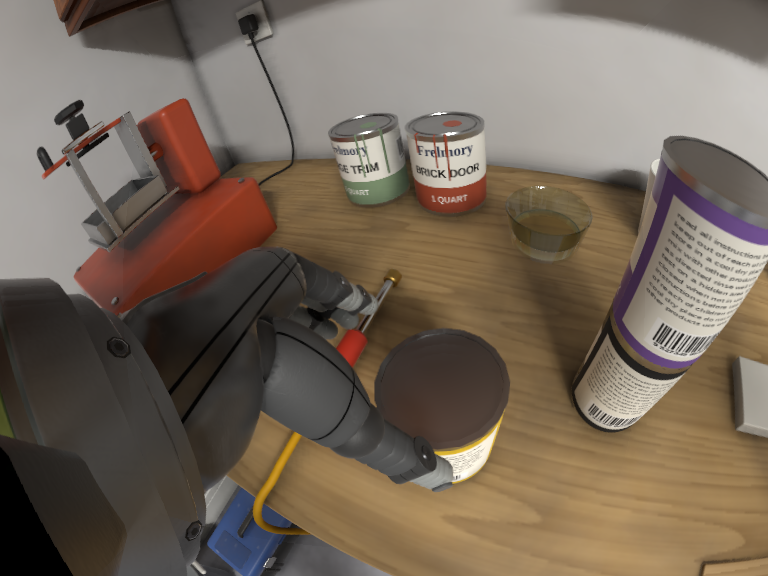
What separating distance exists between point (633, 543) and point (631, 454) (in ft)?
0.254

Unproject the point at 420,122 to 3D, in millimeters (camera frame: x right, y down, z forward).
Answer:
(52, -235, 430)

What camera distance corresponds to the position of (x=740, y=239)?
0.076 m

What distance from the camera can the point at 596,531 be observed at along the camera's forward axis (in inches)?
6.58

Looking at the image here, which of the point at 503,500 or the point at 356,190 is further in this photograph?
the point at 356,190

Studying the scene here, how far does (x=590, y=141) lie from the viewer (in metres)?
0.431

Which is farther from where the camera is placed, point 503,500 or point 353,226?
point 353,226

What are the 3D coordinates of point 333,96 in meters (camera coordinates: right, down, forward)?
(-0.101, -0.382, 0.583)

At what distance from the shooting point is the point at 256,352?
67 millimetres

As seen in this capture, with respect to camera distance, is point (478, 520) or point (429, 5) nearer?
point (478, 520)

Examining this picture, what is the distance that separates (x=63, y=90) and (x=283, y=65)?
0.501 metres

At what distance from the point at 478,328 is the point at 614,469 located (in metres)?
0.190

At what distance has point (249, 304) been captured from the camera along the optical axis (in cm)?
7.5

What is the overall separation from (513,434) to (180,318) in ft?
0.867

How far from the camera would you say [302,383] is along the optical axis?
74mm

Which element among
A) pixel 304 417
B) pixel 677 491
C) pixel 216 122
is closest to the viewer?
pixel 304 417

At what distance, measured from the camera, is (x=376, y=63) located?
0.497 metres

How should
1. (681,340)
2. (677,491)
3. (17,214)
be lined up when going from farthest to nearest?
(17,214)
(677,491)
(681,340)

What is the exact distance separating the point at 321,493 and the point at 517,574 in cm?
17.0

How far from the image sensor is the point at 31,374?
2.1 centimetres

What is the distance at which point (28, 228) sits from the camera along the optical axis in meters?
0.387

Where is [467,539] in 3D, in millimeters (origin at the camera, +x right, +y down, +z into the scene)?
(62, 186, 192)

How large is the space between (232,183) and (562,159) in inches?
21.51
